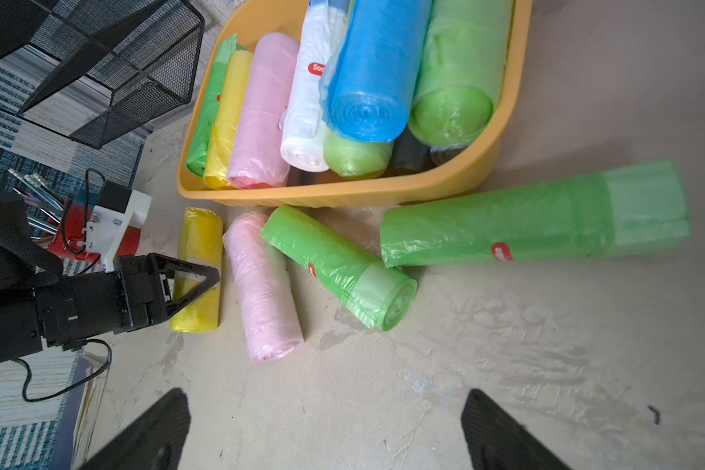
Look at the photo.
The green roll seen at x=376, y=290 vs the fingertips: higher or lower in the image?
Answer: higher
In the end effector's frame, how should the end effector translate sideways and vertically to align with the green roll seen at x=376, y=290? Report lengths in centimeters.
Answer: 3.5 cm to the right and 2.7 cm down
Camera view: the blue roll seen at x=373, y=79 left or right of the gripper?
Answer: right
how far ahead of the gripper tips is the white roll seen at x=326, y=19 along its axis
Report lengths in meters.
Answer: 0.222 m
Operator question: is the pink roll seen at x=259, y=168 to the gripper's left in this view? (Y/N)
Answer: Y
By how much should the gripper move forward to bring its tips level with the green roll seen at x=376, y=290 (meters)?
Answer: 0.106 m
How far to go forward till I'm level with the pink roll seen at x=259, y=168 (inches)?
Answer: 7.1 in
